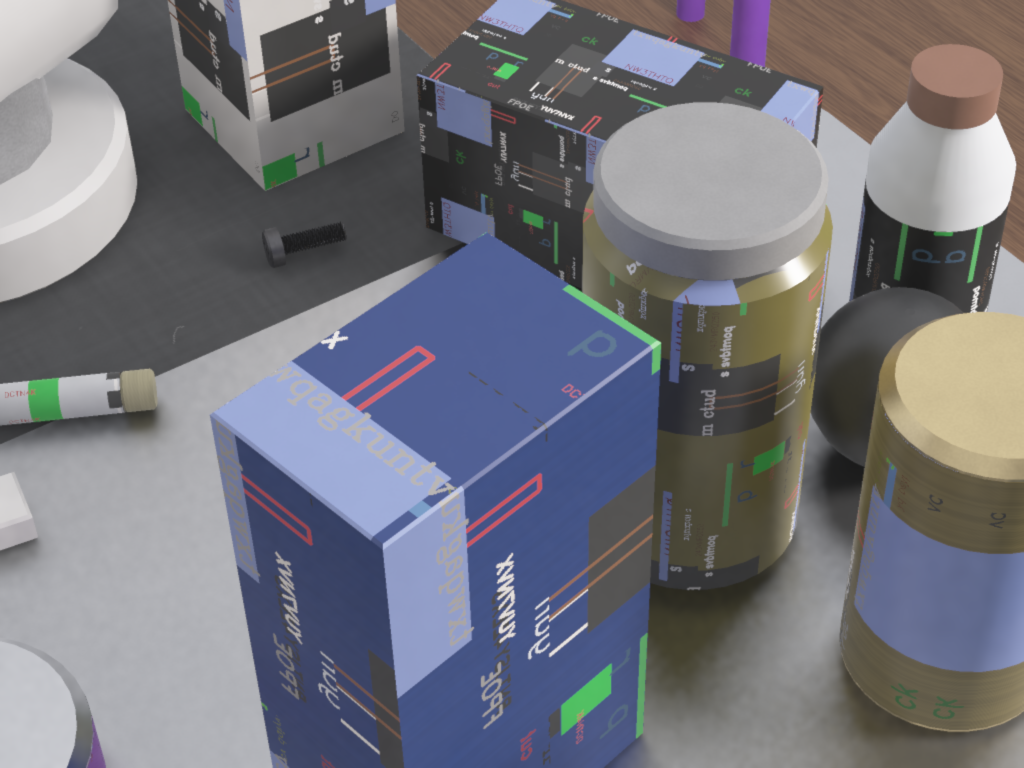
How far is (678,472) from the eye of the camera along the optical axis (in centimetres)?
61.1

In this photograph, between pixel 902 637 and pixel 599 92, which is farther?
pixel 599 92

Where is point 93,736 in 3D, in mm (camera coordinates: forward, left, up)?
(583, 123, -103)

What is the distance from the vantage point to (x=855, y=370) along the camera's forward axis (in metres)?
0.66

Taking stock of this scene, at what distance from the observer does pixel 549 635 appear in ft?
1.76

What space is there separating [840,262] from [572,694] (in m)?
0.27

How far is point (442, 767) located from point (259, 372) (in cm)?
24.4

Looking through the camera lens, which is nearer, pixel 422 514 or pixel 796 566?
pixel 422 514

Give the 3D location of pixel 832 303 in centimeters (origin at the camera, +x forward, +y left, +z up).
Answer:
(75.6, -12.2, 3.1)

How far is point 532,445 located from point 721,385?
4.76 inches

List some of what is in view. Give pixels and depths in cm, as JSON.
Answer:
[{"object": "box", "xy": [451, 526], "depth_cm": 46.9}, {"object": "jar", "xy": [725, 317], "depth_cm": 56.4}]

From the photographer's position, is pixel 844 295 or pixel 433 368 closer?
pixel 433 368

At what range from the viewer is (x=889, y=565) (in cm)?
57.6

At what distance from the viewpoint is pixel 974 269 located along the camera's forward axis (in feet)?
2.26

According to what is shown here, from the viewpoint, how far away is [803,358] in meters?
0.59

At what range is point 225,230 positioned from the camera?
2.604 ft

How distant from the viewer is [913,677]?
23.54 inches

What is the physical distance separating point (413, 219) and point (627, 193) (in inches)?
9.52
